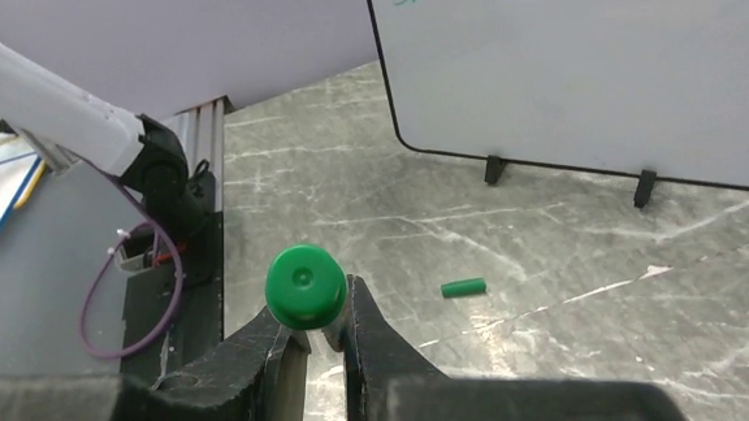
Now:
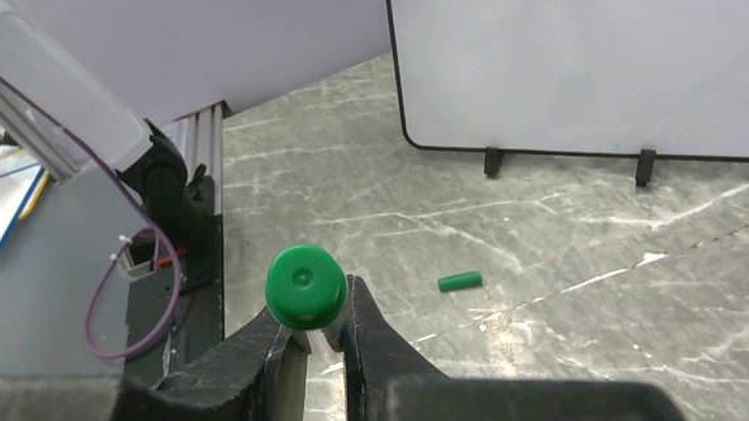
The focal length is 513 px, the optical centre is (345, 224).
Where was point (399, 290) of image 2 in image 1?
[402, 294]
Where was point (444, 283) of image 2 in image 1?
[447, 289]
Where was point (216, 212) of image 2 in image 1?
[217, 209]
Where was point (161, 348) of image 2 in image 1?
[159, 346]
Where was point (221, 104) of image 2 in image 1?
[223, 99]
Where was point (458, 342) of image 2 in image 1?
[461, 349]
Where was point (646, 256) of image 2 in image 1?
[650, 269]
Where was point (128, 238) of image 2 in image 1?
[126, 232]
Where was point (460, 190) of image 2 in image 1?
[465, 196]
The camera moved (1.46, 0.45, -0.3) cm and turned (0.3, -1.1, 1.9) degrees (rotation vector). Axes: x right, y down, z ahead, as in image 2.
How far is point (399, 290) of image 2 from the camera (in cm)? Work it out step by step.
In image 1: (402, 294)
Lens distortion: small
Without the rotation = (402, 294) rotated by (-0.3, 1.1, -1.9) degrees = (414, 295)
Shift in x = 414 - 399 = 15 px
Pixels from centre = 414 - 345 = 69 px
Depth = (focal length × move right - pixels from centre × move ahead) / shift = (513 × 1.46 - 69 × (-0.3)) / 15 = (748.98 - (-20.7)) / 15 = 769.68 / 15 = 51.3 cm
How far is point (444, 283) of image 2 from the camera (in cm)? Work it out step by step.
In image 1: (447, 289)
Lens distortion: small
Without the rotation = (447, 289) rotated by (-0.3, 1.1, -1.9) degrees = (460, 288)
Shift in x = 460 - 444 = 16 px
Pixels from centre = 460 - 345 = 115 px
Depth = (focal length × move right - pixels from centre × move ahead) / shift = (513 × 1.46 - 115 × (-0.3)) / 16 = (748.98 - (-34.5)) / 16 = 783.48 / 16 = 49.0 cm
